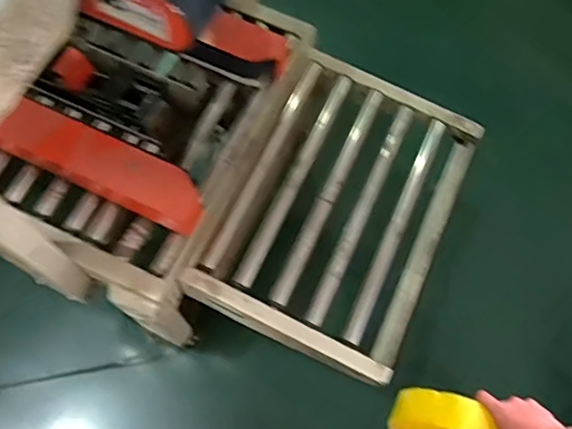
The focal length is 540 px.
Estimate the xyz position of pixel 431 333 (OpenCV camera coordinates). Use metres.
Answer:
(0.385, 0.315, 1.441)

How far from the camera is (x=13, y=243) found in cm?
74.4

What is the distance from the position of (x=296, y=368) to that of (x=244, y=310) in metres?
0.517

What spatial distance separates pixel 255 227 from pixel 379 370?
0.343m

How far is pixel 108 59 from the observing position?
111.2 cm

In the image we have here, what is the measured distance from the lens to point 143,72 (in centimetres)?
110.7

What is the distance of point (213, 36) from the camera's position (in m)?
1.032

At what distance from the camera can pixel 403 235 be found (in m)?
1.039

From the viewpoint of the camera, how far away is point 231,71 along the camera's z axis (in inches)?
42.82

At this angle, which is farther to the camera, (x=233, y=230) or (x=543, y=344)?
(x=543, y=344)

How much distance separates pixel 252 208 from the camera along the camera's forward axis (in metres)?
1.041

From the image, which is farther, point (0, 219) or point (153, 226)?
point (153, 226)

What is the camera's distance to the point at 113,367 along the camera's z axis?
139.3cm

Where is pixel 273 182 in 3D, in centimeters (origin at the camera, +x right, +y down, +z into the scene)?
(-2.4, -6.2, 107.6)

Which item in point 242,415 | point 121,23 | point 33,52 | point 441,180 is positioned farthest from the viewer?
point 242,415

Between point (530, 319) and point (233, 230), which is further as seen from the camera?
point (530, 319)

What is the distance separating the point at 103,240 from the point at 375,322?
52.3cm

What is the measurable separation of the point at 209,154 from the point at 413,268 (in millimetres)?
632

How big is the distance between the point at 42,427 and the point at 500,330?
1.191m

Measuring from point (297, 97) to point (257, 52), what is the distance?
141mm

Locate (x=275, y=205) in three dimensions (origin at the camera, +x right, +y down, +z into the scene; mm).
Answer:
(-20, -17, 1057)

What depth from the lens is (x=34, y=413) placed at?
1.318m

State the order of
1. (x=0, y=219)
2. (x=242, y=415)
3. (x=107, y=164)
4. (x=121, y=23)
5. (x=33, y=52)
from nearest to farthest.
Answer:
(x=33, y=52), (x=121, y=23), (x=0, y=219), (x=107, y=164), (x=242, y=415)
